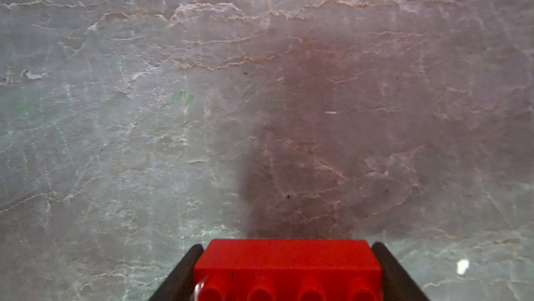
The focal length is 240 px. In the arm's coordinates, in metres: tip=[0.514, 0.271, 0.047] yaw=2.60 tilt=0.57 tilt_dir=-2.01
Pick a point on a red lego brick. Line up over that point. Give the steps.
Red lego brick: at (277, 290)
Going straight down, the gripper lands at: (290, 260)
Offset right in the picture ≈ -0.002 m
Offset up in the picture ≈ 0.001 m
Picture right, in the arm's axes = (cos(yaw), sin(yaw)) = (cos(2.60), sin(2.60)) = (-0.857, 0.516)
Picture up, in the arm's axes = (-sin(yaw), cos(yaw)) = (-0.516, -0.857)
Move = offset right × picture right + offset up × picture up = -0.002 × (-0.857, 0.516) + 0.001 × (-0.516, -0.857) = (0.001, -0.002) m
Target = tip + move = (0.514, 0.271) + (0.001, -0.002) = (0.515, 0.269) m
Length of the move = √(0.001² + (-0.002)²) = 0.002 m
Already lined up (within 0.02 m)? 0.002 < 0.02, so yes
